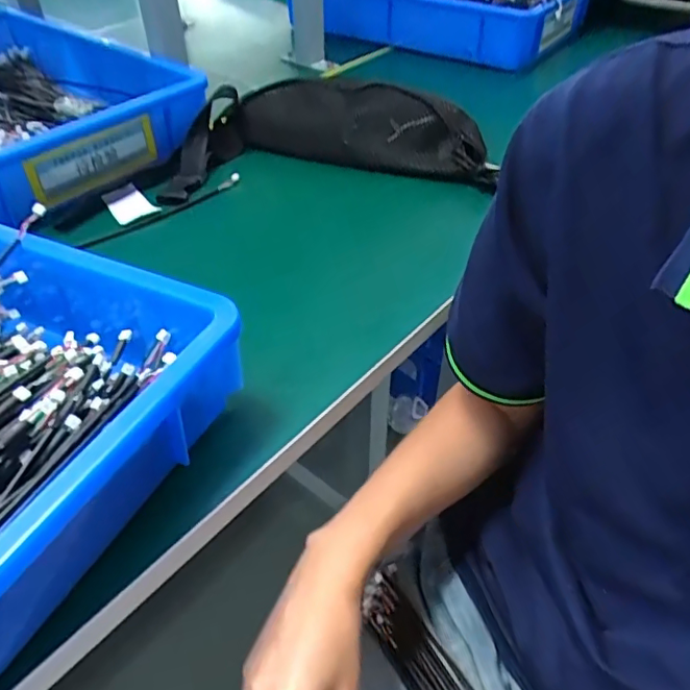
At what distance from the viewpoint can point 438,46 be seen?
0.833 metres

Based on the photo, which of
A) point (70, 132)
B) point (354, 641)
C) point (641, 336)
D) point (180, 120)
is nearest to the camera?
point (641, 336)

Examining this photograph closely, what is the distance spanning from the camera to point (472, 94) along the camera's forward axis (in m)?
0.791

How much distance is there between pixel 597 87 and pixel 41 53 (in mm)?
964

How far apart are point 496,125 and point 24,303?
0.641 metres

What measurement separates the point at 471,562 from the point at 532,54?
0.680 meters

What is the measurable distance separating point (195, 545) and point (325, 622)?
8.8cm

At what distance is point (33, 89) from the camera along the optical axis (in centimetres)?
78.3

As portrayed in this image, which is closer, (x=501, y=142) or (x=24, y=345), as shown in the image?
(x=24, y=345)

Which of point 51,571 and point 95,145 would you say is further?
point 95,145

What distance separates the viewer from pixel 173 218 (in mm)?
566

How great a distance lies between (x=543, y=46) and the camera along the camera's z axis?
804 millimetres

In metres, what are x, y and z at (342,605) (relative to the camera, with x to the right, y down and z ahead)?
(-0.002, 0.154, 0.346)

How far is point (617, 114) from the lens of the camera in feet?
0.850

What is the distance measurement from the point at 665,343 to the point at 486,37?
26.36 inches

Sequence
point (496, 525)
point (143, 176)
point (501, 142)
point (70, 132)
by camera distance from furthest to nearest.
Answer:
point (501, 142), point (143, 176), point (70, 132), point (496, 525)

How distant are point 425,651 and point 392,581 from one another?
0.056 meters

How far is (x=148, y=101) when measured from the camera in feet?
1.879

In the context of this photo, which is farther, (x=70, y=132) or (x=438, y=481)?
(x=70, y=132)

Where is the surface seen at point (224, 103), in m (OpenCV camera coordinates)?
(-0.129, -0.259, 0.629)

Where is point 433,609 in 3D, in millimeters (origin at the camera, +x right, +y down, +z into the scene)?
(68, 205, 453)

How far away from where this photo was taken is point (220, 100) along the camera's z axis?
24.37 inches

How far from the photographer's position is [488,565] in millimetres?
459
